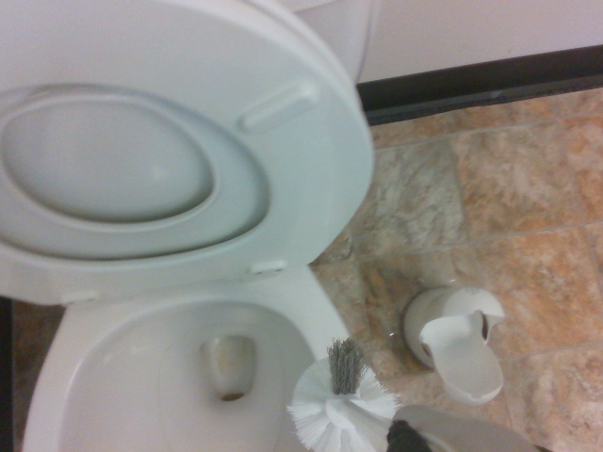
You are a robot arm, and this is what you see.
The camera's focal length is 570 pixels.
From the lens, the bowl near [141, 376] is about 720 millimetres away.
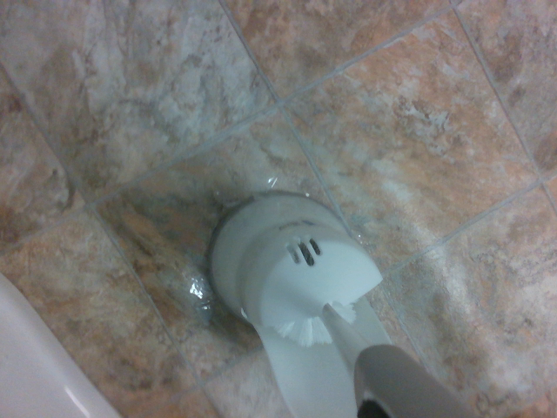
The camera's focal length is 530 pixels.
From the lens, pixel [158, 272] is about 213 millimetres away.
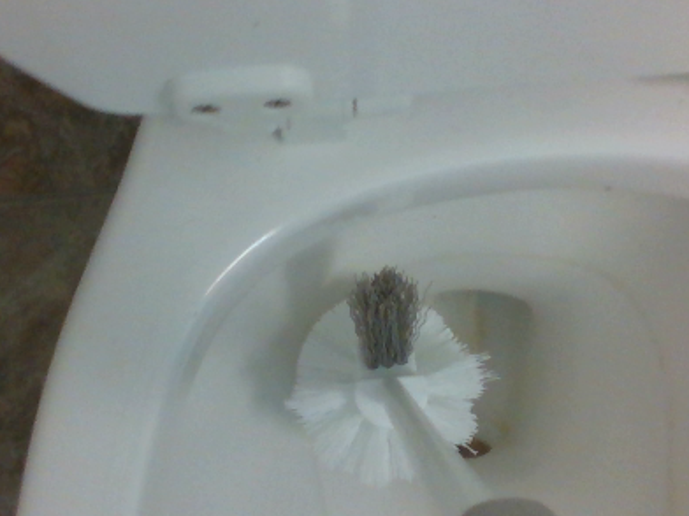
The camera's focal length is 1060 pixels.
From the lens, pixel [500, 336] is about 586 millimetres away.
